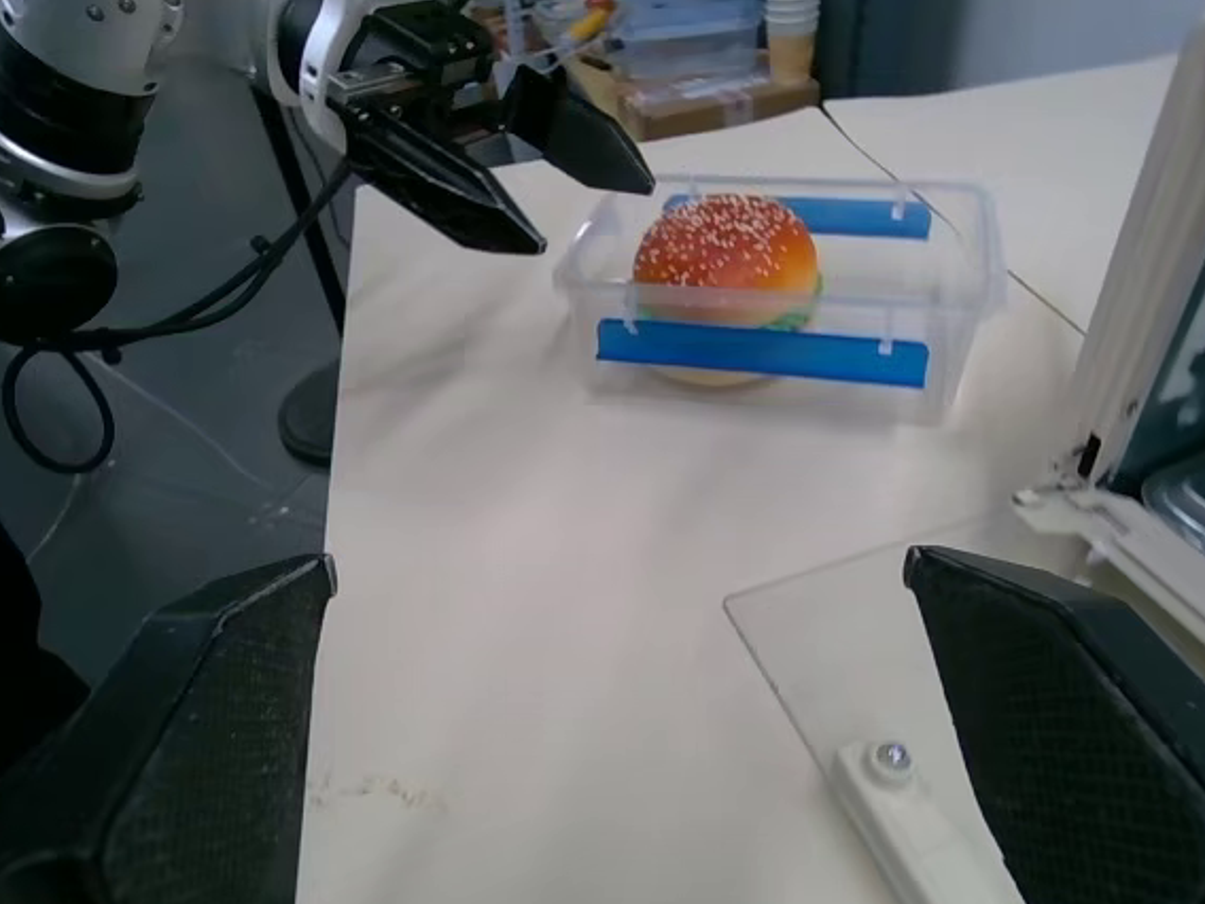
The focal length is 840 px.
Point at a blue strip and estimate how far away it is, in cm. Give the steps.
Pixel: (749, 349)
Opposite edges: (600, 337), (925, 366)
Size in the image = √((925 - 600)² + (366 - 337)²) = 326 px
Physical size ≈ 14.2 cm
Depth = focal length · physical size / size in the image = 840 · 14.2 / 326 = 36.6 cm
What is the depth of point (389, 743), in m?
0.287
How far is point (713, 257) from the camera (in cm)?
38.1
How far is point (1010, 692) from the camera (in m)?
0.081
